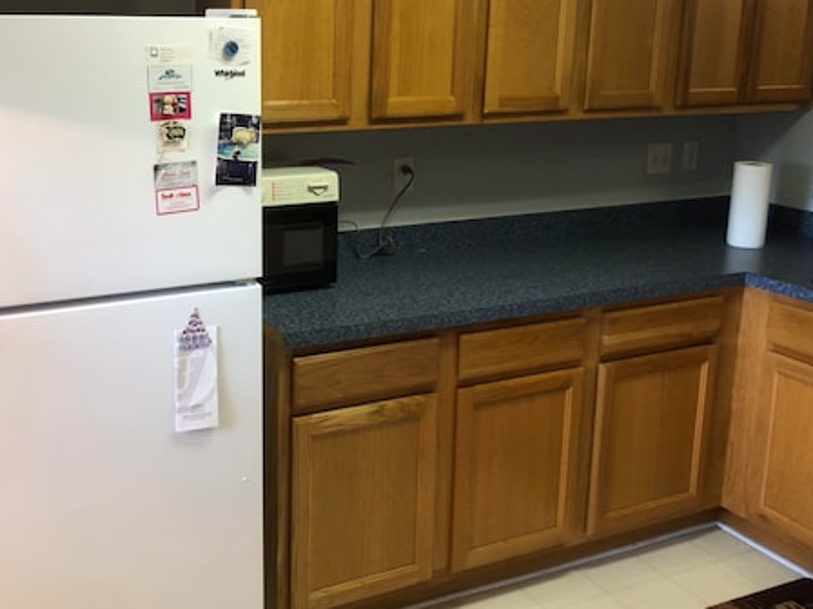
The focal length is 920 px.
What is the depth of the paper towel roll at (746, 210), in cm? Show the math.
Opposite edges: (753, 161), (745, 249)
Real span ≈ 28.6 cm
Span in pixels = √((753 − 745)² + (249 − 161)²) = 88 px
Depth = focal length × real span / span in pixels = 920 × 28.6 / 88 = 299.0 cm
